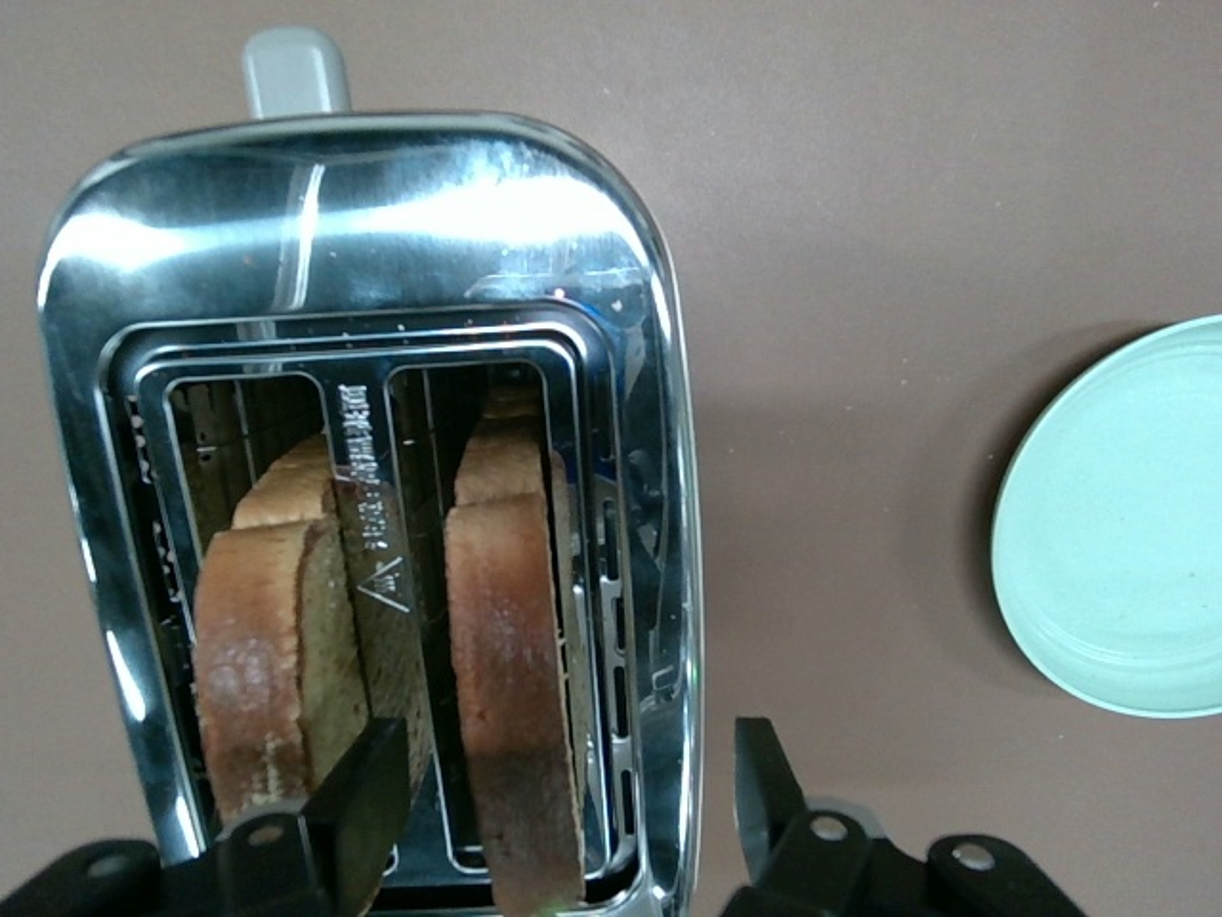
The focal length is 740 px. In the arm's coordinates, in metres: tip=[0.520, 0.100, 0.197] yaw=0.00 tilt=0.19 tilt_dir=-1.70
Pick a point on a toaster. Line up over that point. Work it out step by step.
Toaster: pixel (260, 285)
Where the gripper would land: (570, 746)
Gap right in the picture ≈ -0.066 m
Gap up in the picture ≈ 0.100 m
Picture right, in the arm's axes = (cos(yaw), sin(yaw)) = (cos(0.00), sin(0.00)) = (1.000, 0.000)
Picture up, in the arm's axes = (-sin(yaw), cos(yaw)) = (0.000, 1.000)
Move = gap right × picture right + gap up × picture up = -0.066 × (1.000, 0.000) + 0.100 × (0.000, 1.000) = (-0.066, 0.100) m
Goal = tip + move = (0.520, 0.100) + (-0.066, 0.100) = (0.454, 0.200) m
Length of the move = √((-0.066)² + 0.100²) = 0.120 m
Lined up before the move (within 0.02 m)? 0.120 ≥ 0.02, so no
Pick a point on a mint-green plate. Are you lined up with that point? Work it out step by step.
Mint-green plate: pixel (1110, 505)
Where the gripper would land: (570, 746)
Gap right in the picture ≈ 0.245 m
Gap up in the picture ≈ -0.016 m, after correcting for the viewing angle (in raw pixels, the point is above the landing spot)
Picture right, in the arm's axes = (cos(yaw), sin(yaw)) = (cos(0.00), sin(0.00)) = (1.000, 0.000)
Picture up, in the arm's axes = (-sin(yaw), cos(yaw)) = (0.000, 1.000)
Move = gap right × picture right + gap up × picture up = 0.245 × (1.000, 0.000) + (-0.016) × (0.000, 1.000) = (0.245, -0.016) m
Goal = tip + move = (0.520, 0.100) + (0.245, -0.016) = (0.765, 0.084) m
Length of the move = √(0.245² + (-0.016)²) = 0.246 m
Lined up (within 0.02 m)? 0.246 ≥ 0.02, so no
